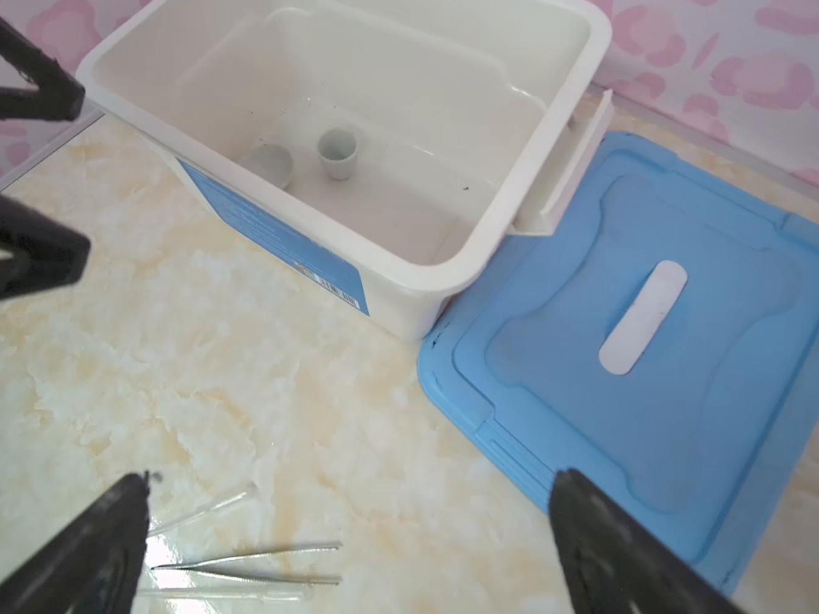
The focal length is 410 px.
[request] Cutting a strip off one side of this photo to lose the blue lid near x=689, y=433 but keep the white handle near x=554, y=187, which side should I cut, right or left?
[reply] right
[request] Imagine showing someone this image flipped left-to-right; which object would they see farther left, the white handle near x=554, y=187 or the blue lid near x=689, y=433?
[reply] the blue lid
